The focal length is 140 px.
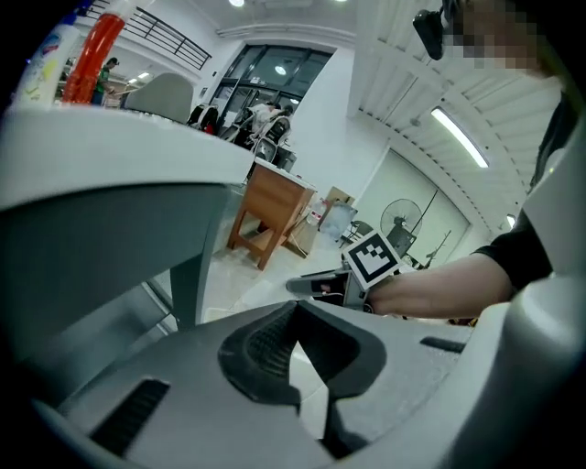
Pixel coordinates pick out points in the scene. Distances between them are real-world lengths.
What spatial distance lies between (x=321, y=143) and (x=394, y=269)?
3.522 meters

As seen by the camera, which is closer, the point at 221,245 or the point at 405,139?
the point at 221,245

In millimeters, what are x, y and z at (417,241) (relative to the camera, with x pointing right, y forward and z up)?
(3336, 3011, -240)

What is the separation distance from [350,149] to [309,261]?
2784 mm

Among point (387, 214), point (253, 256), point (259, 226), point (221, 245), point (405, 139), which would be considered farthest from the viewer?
point (405, 139)

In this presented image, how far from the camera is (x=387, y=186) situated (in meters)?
2.865

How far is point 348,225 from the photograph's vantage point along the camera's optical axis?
3.080 m

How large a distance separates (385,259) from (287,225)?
86.1 centimetres

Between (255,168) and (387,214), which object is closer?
(255,168)

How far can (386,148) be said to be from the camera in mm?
2594

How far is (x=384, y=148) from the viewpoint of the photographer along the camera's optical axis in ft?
8.575

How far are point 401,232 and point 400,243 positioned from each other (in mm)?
255

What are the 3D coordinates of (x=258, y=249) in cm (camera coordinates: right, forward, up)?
(-28.3, 106.9, -13.5)

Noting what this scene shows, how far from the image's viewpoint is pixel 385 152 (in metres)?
2.625

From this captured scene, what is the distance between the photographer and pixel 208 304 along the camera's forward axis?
66.0 cm

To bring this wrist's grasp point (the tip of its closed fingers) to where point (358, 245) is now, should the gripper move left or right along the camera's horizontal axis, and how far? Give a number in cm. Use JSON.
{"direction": "right", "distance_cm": 8.4}

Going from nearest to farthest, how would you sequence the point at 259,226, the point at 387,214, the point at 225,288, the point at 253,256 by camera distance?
the point at 225,288
the point at 253,256
the point at 259,226
the point at 387,214

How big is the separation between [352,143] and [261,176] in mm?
2967

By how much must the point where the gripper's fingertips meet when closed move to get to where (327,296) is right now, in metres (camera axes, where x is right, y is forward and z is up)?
(0.046, 0.104, -0.053)

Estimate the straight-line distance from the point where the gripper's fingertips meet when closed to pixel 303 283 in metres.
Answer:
0.118

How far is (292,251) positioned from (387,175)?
2.978 metres

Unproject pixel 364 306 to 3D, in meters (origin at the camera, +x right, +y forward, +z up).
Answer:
(0.106, 0.181, -0.112)

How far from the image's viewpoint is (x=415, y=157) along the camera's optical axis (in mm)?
2454

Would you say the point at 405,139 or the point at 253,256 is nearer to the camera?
the point at 253,256

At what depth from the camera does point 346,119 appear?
2.603 meters

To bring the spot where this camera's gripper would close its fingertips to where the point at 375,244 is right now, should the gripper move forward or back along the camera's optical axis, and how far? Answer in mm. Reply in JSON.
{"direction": "forward", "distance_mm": 70}

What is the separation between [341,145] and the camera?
2819mm
